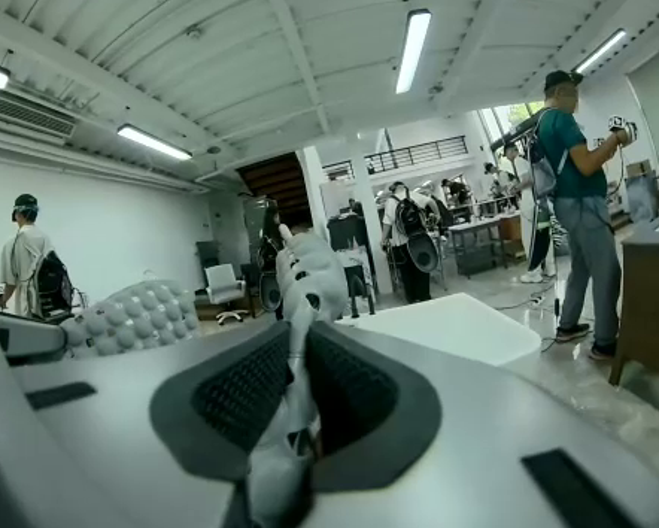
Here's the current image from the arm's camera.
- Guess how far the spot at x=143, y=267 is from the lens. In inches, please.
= 117.8
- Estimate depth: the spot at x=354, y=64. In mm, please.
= 1868
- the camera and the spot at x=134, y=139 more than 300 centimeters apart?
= no
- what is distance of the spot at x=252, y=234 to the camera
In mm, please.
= 3887
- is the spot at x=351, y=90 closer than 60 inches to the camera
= no
